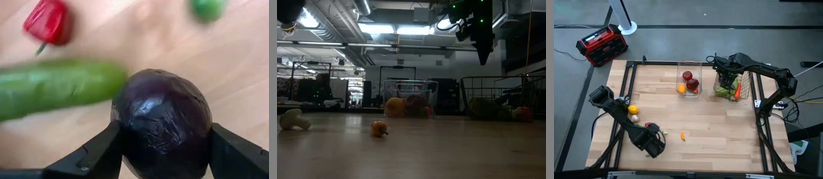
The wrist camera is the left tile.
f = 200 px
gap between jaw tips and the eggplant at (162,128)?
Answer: approximately 2.4 cm
